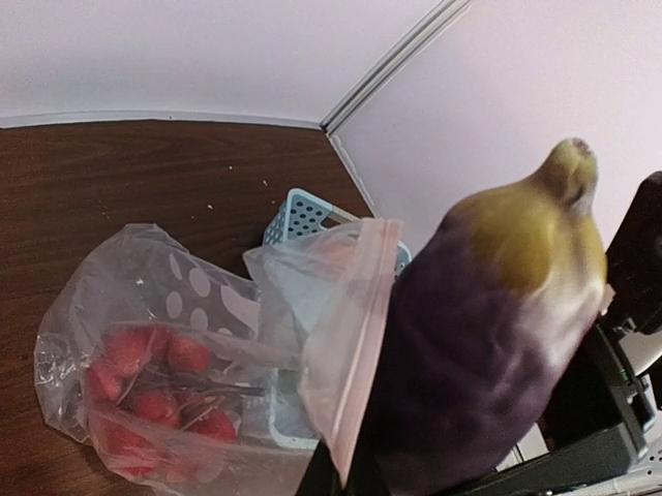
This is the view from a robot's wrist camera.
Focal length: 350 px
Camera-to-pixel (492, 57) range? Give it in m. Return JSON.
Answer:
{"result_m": 0.503}
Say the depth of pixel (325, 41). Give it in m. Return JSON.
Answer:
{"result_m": 0.500}
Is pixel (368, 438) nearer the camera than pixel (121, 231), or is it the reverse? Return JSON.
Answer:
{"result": "pixel (368, 438)"}
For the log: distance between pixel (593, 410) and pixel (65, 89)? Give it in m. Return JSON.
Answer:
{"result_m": 0.565}
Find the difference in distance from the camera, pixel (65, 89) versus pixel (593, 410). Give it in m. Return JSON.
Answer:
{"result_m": 0.209}
